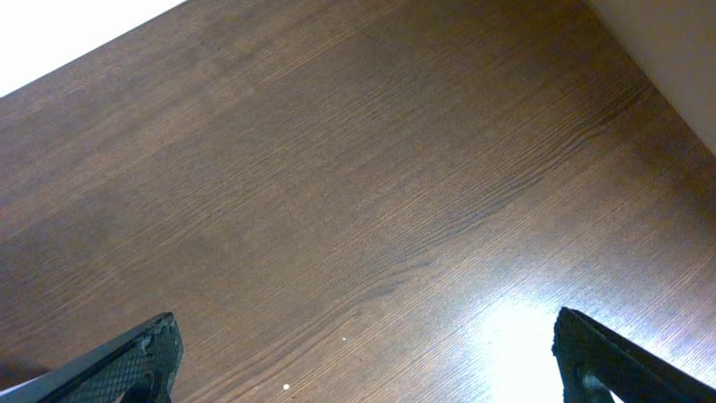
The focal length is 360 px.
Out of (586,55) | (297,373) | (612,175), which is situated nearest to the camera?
(297,373)

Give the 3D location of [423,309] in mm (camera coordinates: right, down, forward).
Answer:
(74, 117, 389)

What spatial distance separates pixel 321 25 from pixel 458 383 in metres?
0.44

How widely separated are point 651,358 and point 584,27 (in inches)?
21.23

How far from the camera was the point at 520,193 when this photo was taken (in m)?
0.42

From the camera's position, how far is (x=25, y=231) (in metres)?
0.38

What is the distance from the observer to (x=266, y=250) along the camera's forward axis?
390 millimetres

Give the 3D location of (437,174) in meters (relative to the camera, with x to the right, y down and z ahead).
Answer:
(0.096, -0.030, 0.419)

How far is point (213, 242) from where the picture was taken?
388mm

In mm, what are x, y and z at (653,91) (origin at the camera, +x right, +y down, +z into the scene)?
(383, -140, 460)

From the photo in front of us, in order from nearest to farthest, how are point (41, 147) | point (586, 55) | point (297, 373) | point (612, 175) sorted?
point (297, 373)
point (41, 147)
point (612, 175)
point (586, 55)

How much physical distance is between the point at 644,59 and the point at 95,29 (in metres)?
0.67

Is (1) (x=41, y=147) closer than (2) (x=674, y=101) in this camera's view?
Yes

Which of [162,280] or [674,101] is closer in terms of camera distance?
[162,280]

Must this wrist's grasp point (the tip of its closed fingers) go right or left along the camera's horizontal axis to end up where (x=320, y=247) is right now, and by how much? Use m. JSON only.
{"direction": "left", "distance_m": 0.037}

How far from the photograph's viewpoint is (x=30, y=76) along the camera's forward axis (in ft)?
1.33

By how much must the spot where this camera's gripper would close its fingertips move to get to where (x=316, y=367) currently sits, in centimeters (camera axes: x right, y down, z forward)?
(-3.9, 13.7, 27.6)

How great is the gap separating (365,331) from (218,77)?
0.33 metres

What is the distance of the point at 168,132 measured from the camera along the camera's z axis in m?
0.41

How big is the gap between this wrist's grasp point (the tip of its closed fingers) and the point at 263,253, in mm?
311

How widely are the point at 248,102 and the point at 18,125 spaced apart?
252 millimetres

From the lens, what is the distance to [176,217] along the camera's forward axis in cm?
39.1

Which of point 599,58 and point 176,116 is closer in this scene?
point 176,116

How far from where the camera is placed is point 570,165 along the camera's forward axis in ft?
1.42

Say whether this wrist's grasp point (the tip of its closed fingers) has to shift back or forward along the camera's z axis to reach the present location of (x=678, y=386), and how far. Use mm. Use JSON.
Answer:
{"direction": "back", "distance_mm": 35}

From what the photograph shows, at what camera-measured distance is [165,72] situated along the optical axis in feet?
1.38

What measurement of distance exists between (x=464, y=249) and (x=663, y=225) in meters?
0.25
